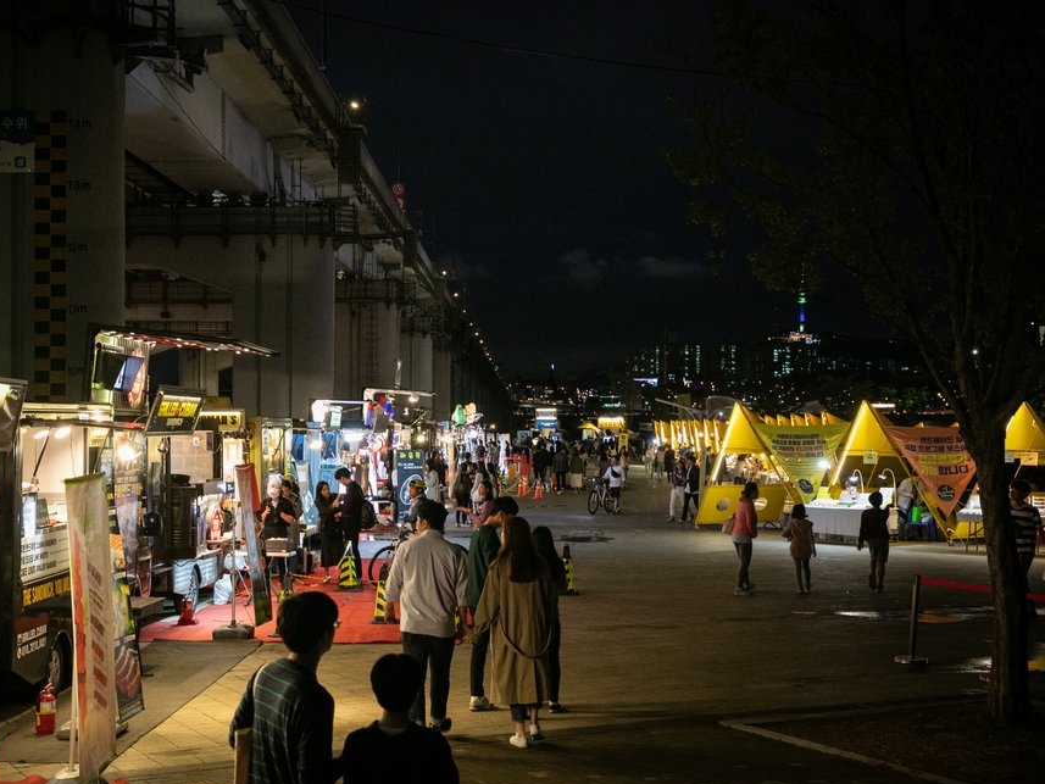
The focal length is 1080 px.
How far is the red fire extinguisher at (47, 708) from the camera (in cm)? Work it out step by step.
Endpoints: (47, 681), (47, 735)
Physical span ≈ 39.6 cm
Apparent span = 735 - 681 = 54 px
Distance = focal length · physical span / apparent span = 1080 · 39.6 / 54 = 792.0 cm
